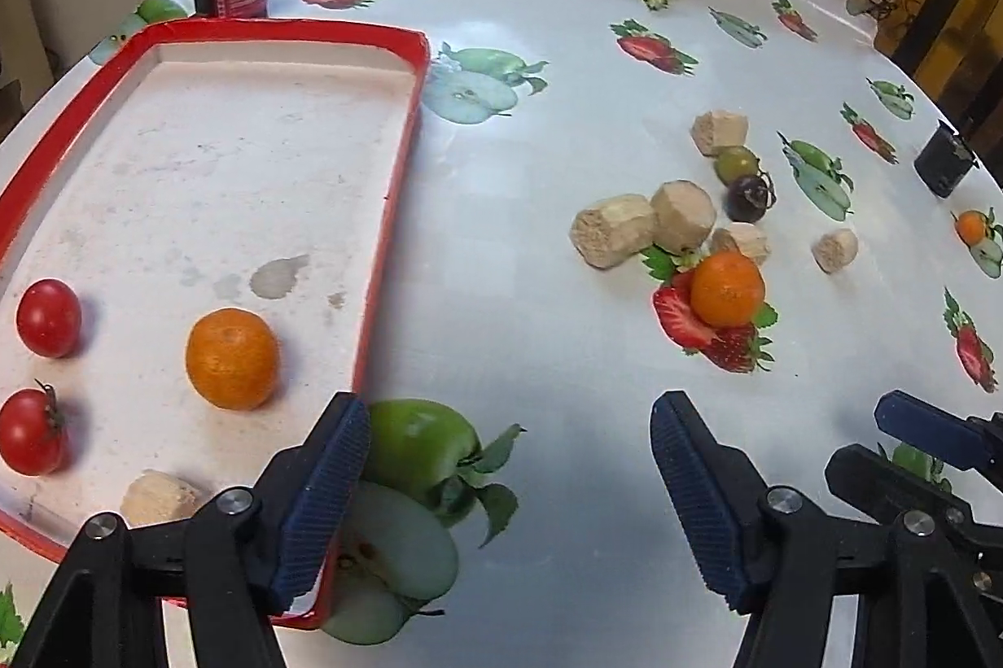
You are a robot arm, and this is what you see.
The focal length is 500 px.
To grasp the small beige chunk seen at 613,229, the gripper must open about 0.03m.
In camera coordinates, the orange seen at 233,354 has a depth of 0.14m.
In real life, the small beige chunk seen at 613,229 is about 0.04m long.
